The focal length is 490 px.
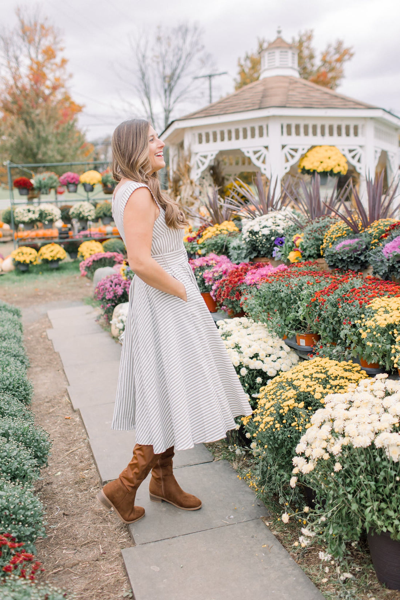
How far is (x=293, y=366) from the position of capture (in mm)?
3199

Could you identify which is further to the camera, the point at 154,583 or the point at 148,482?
the point at 148,482

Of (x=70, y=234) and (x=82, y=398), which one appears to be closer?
(x=82, y=398)

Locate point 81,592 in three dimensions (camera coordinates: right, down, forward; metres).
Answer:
(-0.48, 1.18, 1.97)

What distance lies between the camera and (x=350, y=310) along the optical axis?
8.87 ft

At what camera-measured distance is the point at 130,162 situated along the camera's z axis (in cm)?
211

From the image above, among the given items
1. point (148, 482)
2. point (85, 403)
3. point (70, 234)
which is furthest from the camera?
point (70, 234)

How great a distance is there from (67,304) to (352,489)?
7.45 meters

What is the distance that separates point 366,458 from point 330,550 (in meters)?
0.39

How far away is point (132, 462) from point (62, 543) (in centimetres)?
52

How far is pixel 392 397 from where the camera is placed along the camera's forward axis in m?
1.92

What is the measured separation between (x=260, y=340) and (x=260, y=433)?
102 centimetres

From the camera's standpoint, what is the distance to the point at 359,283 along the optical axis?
310cm

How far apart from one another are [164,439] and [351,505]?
33.8 inches

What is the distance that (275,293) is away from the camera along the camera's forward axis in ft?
11.1

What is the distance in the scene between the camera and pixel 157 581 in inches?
78.2

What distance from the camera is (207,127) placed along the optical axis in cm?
1002

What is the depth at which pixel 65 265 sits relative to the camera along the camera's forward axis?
41.2 feet

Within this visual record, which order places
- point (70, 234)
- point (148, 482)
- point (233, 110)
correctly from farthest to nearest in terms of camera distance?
point (70, 234), point (233, 110), point (148, 482)

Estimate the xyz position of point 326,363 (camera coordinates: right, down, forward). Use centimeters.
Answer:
(68, 34, 262)

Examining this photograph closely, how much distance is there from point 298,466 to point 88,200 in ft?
38.7

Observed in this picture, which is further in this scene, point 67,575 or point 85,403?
point 85,403

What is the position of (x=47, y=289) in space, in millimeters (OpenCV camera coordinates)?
(-3122, -219, 9914)
